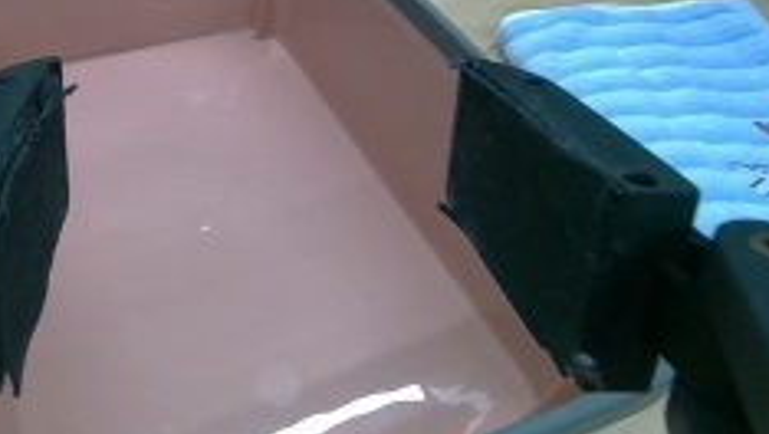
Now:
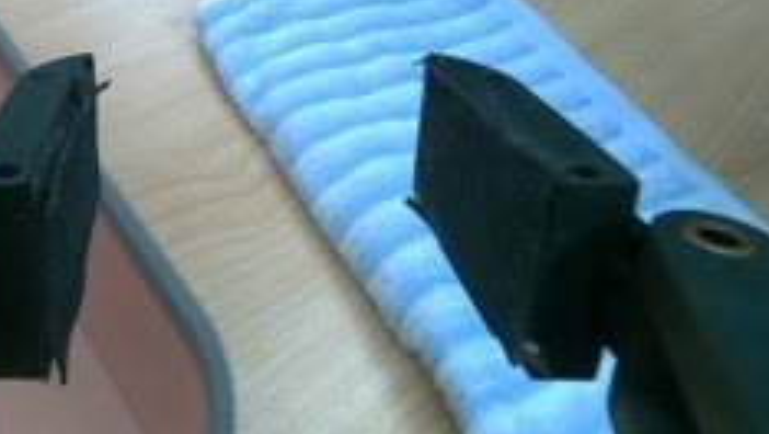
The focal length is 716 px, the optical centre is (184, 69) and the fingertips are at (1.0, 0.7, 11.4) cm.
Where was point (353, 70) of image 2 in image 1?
[654, 95]
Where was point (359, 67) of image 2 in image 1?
[660, 93]
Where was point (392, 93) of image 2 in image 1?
[695, 120]
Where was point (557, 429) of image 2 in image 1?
out of view
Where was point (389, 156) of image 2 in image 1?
[697, 168]
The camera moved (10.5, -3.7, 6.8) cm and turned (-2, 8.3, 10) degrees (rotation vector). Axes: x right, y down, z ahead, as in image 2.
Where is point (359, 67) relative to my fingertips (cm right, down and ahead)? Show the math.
In image 1: (660, 93)
Lens distortion: small
Without the rotation = (660, 93) rotated by (2, -8.3, -10) degrees = (519, -1)
Parallax in x = 519 - 359 = 160 px
Pixels from centre = 519 - 184 = 335 px
Depth = (focal length × move right - pixels from centre × move ahead) / parallax = (716 × 10.5 - 335 × 6.8) / 160 = (7518 - 2278) / 160 = 5240 / 160 = 32.8 cm
Right of the camera = (x - centre x) × depth / focal length = (359 - 184) × 32.8 / 716 = 8.0 cm
Down from the camera = (y - centre y) × depth / focal length = (67 - 69) × 32.8 / 716 = -0.1 cm
From the fingertips = (right, down, depth) - fingertips = (8.0, -0.1, 32.8) - (1.0, 0.7, 11.4) = (7.0, -0.8, 21.4) cm
If I closed now, would that point be between the fingertips? no
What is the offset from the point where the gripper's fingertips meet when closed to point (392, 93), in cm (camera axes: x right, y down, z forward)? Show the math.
In image 1: (695, 120)
Lens distortion: small
Without the rotation = (695, 120) rotated by (2, -8.3, -10) degrees = (552, 18)
Parallax in x = 552 - 392 = 160 px
Pixels from centre = 552 - 184 = 368 px
Depth = (focal length × move right - pixels from centre × move ahead) / parallax = (716 × 10.5 - 368 × 6.8) / 160 = (7518 - 2502.4) / 160 = 5015.6 / 160 = 31.3 cm
Right of the camera = (x - centre x) × depth / focal length = (392 - 184) × 31.3 / 716 = 9.1 cm
Down from the camera = (y - centre y) × depth / focal length = (93 - 69) × 31.3 / 716 = 1.0 cm
From the fingertips = (right, down, depth) - fingertips = (9.1, 1.0, 31.3) - (1.0, 0.7, 11.4) = (8.1, 0.3, 19.9) cm
If I closed now, would that point be between the fingertips? no
